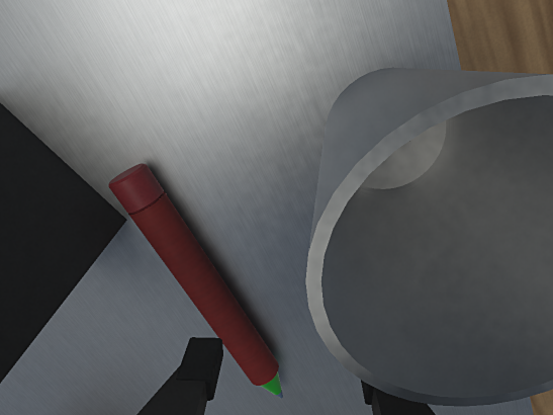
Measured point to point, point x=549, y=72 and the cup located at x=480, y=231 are 7.7 centimetres apart.
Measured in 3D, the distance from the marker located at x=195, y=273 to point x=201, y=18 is 10.2 centimetres.
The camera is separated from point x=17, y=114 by 17.1 centimetres.
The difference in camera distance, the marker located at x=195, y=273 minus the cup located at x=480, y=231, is 5.2 centimetres.
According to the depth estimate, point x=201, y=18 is 15.4 centimetres from the camera.
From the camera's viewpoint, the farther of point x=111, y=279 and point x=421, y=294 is point x=111, y=279.
